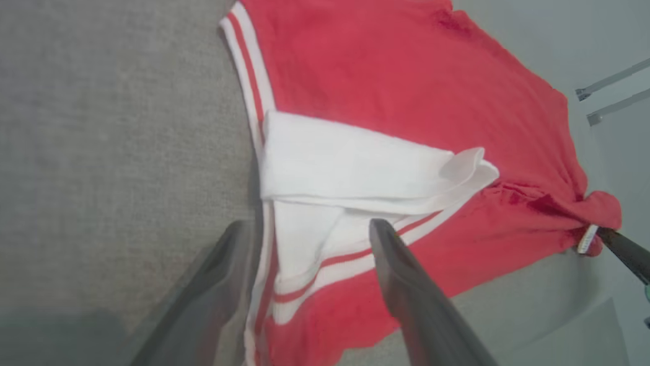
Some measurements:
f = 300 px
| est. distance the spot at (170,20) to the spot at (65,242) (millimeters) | 99 |
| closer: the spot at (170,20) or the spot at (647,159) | spot at (170,20) |
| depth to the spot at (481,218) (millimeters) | 221 |
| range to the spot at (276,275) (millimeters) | 123 |
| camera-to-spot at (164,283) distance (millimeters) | 107 |
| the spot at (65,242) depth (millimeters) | 93 |
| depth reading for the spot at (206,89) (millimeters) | 133 |
